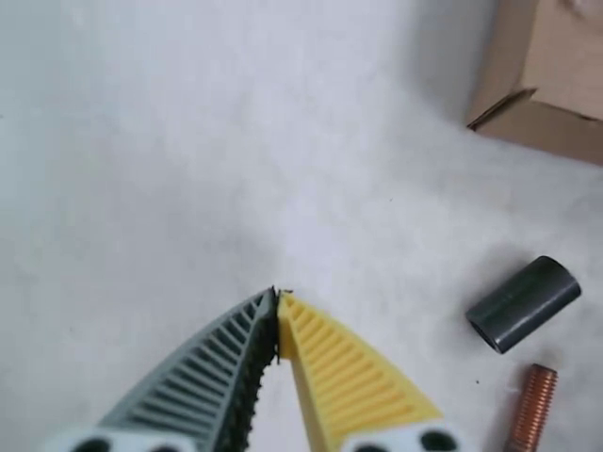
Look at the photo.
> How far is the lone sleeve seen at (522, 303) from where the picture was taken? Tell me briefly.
From the viewpoint of this photo, the lone sleeve seen at (522, 303) is 14.1 cm away.
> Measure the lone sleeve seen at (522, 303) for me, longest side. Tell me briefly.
The span of the lone sleeve seen at (522, 303) along its longest direction is 3.5 cm.
